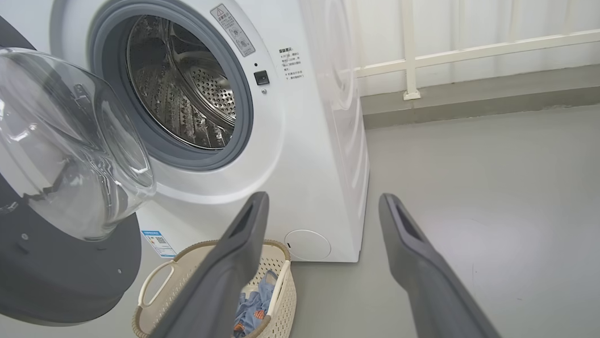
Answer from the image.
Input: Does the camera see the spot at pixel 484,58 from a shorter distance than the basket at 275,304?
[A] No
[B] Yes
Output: [A] No
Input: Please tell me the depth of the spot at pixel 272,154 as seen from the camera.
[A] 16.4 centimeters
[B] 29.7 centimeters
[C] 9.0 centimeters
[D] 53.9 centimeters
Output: [D] 53.9 centimeters
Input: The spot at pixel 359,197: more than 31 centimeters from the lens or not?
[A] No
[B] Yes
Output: [B] Yes
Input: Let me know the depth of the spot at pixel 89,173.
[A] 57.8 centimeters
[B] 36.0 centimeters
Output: [B] 36.0 centimeters
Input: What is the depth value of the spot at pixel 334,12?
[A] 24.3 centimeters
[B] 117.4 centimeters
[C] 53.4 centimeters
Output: [C] 53.4 centimeters
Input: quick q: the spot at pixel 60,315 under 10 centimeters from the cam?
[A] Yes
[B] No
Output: [B] No
